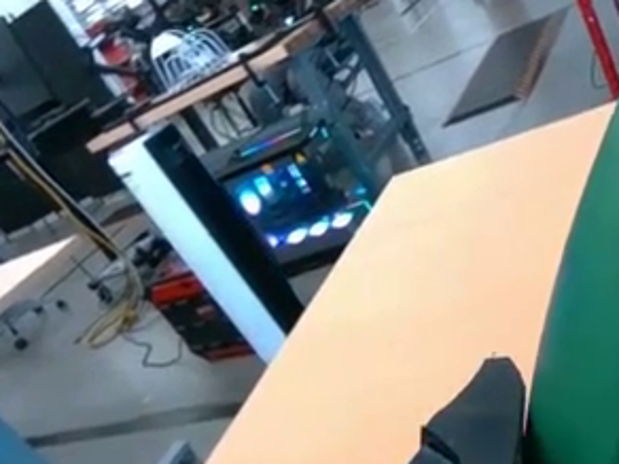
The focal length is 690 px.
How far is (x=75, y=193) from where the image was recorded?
143.22 inches

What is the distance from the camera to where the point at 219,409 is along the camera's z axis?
2.35 metres

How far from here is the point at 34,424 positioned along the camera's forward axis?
10.305 feet

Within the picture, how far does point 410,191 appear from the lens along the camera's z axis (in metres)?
1.05

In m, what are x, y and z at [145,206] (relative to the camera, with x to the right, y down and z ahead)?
(-0.347, -0.052, 1.613)

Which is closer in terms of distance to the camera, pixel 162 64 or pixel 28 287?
pixel 28 287

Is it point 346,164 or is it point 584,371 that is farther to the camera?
point 346,164

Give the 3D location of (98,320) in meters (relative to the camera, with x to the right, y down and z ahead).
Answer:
(-1.091, 0.482, 3.912)

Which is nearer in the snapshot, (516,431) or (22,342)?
(516,431)

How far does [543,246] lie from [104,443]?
2271mm

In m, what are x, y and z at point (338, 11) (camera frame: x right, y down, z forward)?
(0.140, -0.960, 3.104)

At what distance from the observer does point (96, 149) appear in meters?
3.31

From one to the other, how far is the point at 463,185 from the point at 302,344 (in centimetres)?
33.1

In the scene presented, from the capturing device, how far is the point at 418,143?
338.3 centimetres

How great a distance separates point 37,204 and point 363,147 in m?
1.87

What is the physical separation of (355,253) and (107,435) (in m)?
2.01

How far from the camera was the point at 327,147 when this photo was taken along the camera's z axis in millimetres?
2866

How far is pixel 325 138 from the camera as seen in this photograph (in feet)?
9.38

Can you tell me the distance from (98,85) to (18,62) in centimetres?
34.8

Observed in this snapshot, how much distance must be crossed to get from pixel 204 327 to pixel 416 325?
191.0 centimetres

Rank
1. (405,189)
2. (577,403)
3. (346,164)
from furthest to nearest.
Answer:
(346,164) > (405,189) > (577,403)

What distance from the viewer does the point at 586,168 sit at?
0.80 meters

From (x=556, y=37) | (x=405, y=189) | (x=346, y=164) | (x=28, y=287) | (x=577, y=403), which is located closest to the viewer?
(x=577, y=403)
